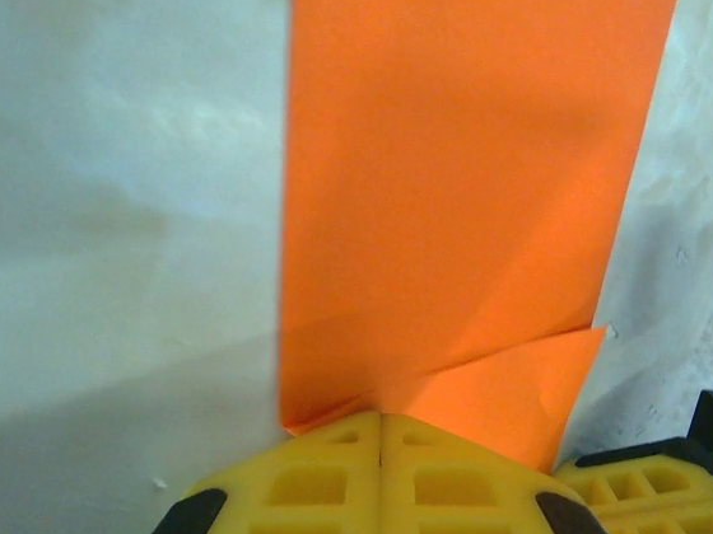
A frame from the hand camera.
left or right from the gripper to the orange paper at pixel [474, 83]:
right
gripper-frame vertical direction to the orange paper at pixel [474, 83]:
up
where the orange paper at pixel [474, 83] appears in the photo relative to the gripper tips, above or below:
above
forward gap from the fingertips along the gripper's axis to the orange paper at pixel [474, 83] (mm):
23
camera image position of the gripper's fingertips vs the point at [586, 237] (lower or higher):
lower
